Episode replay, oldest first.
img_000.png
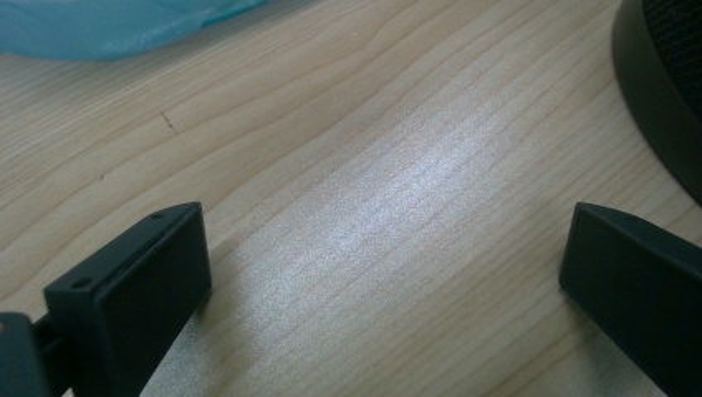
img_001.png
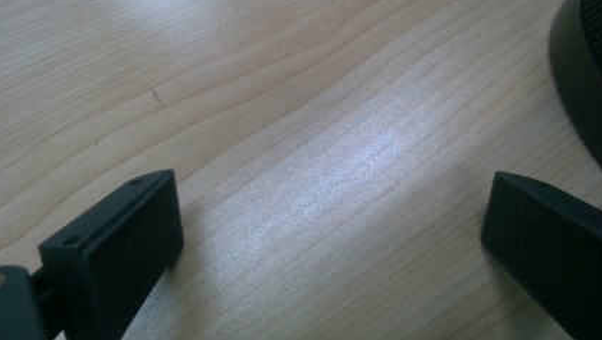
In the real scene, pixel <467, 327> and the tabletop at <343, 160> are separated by 7.2 cm, point to point.
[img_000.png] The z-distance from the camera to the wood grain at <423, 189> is 12.6 cm.
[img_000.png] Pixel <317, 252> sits 11.9 cm from the camera.
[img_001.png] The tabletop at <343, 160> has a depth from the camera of 12.5 cm.
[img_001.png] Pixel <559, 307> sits 7.0 cm from the camera.
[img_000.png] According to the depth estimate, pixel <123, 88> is 14.6 cm from the camera.
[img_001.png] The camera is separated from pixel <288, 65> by 14.3 cm.
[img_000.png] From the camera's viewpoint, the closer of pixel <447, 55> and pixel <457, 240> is pixel <457, 240>.
